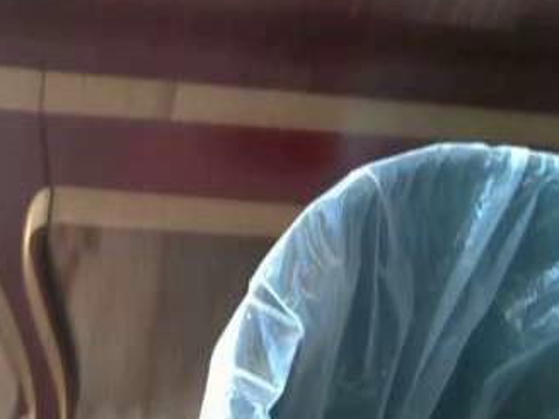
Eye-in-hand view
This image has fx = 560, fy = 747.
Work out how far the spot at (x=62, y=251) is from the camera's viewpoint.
In this image, the depth of the spot at (x=62, y=251) is roughly 0.651 metres.

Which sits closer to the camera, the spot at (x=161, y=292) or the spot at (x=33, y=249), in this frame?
Depth-wise, of the spot at (x=161, y=292) and the spot at (x=33, y=249), the nearer is the spot at (x=33, y=249).

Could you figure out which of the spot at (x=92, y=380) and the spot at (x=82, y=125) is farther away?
For the spot at (x=92, y=380) versus the spot at (x=82, y=125), the deeper object is the spot at (x=92, y=380).

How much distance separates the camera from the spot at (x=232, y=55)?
The spot at (x=232, y=55) is at a depth of 0.533 metres.

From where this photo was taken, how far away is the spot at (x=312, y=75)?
As far as I can tell, the spot at (x=312, y=75) is 0.557 metres from the camera.

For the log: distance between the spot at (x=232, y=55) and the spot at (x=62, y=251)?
The spot at (x=62, y=251) lies at a distance from the spot at (x=232, y=55) of about 0.290 metres.

